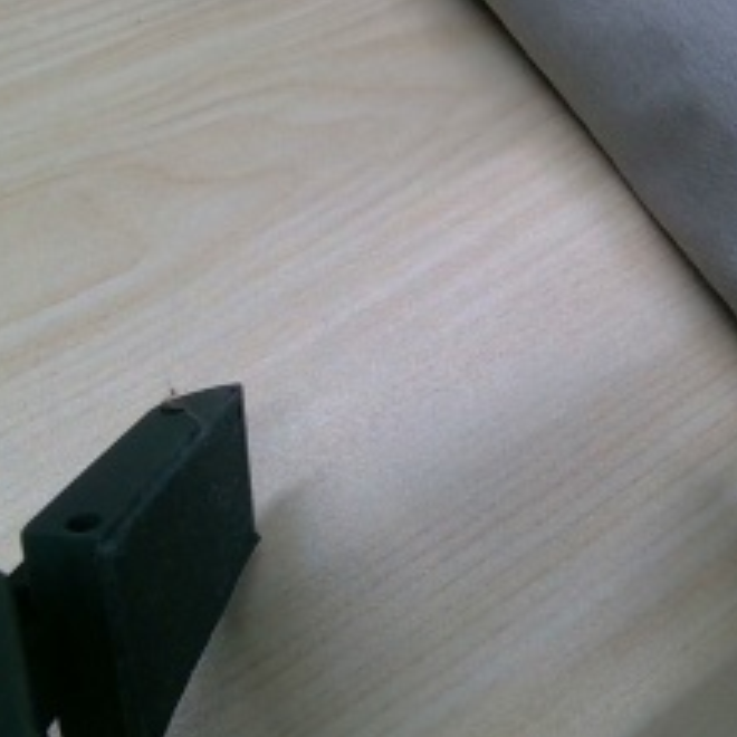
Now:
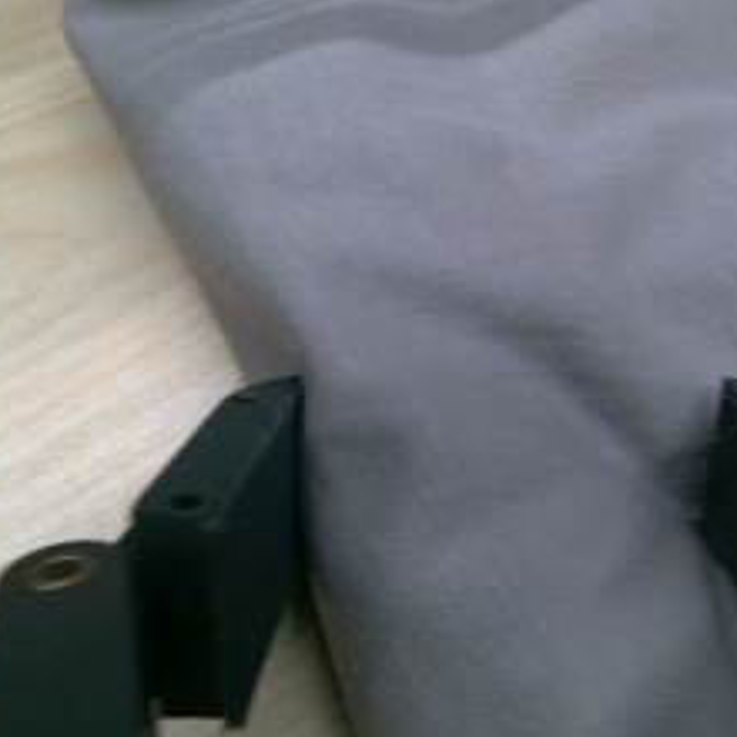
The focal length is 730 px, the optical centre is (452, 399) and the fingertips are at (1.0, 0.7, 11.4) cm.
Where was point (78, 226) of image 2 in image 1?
[456, 80]
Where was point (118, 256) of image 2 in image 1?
[497, 100]
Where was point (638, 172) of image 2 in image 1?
out of view
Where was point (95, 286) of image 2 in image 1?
[486, 122]
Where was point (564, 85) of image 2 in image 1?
out of view
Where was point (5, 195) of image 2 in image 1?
[388, 62]
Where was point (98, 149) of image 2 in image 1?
[454, 24]
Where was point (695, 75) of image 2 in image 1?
out of view
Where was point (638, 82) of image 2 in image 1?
out of view
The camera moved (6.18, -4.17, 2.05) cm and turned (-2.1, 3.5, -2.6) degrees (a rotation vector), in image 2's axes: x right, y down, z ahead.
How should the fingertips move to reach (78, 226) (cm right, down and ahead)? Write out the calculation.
In image 1: (456, 80)
Lens distortion: small
Without the rotation = (456, 80) rotated by (2.1, -3.5, 2.6) degrees = (426, 47)
Disparity in x = 426 - 78 = 348 px
Pixels from centre = 426 - 452 = -26 px
Depth = (focal length × move right - pixels from centre × move ahead) / disparity = (730 × 6.18 - (-26) × 2.05) / 348 = (4511.4 - (-53.3)) / 348 = 4564.7 / 348 = 13.1 cm
Right of the camera = (x - centre x) × depth / focal length = (78 - 452) × 13.1 / 730 = -6.7 cm
Down from the camera = (y - centre y) × depth / focal length = (226 - 399) × 13.1 / 730 = -3.1 cm
From the fingertips = (right, down, depth) - fingertips = (-6.7, -3.1, 13.1) - (1.0, 0.7, 11.4) = (-7.7, -3.8, 1.7) cm
Is that point where the fingertips would close? no
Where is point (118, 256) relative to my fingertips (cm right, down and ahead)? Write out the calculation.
In image 1: (497, 100)
Lens distortion: small
Without the rotation = (497, 100) rotated by (2.1, -3.5, 2.6) degrees = (467, 70)
Disparity in x = 467 - 118 = 349 px
Pixels from centre = 467 - 452 = 15 px
Depth = (focal length × move right - pixels from centre × move ahead) / disparity = (730 × 6.18 - 15 × 2.05) / 349 = (4511.4 - 30.75) / 349 = 4480.65 / 349 = 12.8 cm
Right of the camera = (x - centre x) × depth / focal length = (118 - 452) × 12.8 / 730 = -5.9 cm
Down from the camera = (y - centre y) × depth / focal length = (256 - 399) × 12.8 / 730 = -2.5 cm
From the fingertips = (right, down, depth) - fingertips = (-5.9, -2.5, 12.8) - (1.0, 0.7, 11.4) = (-6.9, -3.2, 1.4) cm
Is that point where the fingertips would close? no
